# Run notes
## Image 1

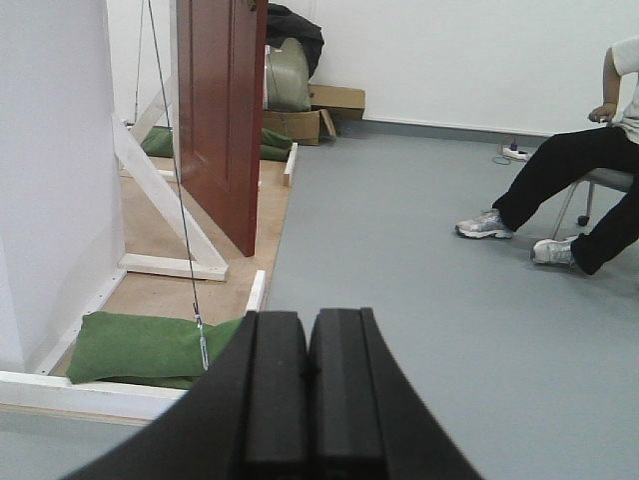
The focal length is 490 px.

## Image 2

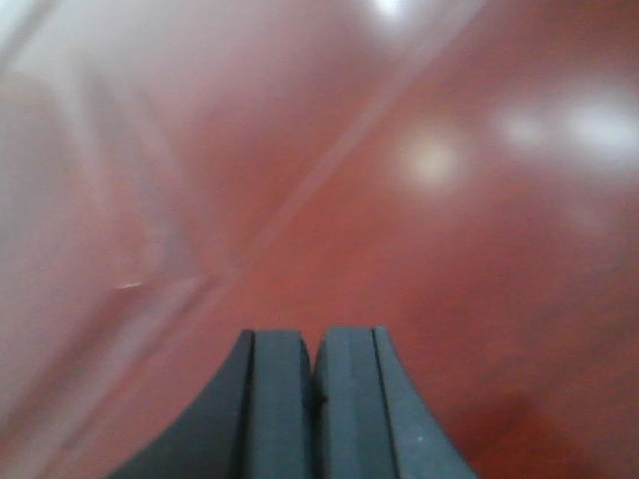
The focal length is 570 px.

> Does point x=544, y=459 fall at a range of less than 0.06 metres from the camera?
No.
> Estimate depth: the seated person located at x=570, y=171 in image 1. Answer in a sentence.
It's roughly 2.18 metres from the lens.
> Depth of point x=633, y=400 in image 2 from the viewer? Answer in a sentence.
It's roughly 0.13 metres from the lens.
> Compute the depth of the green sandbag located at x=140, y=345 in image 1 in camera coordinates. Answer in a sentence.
I'd say 1.20 metres.
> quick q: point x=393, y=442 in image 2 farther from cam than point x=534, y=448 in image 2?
No.
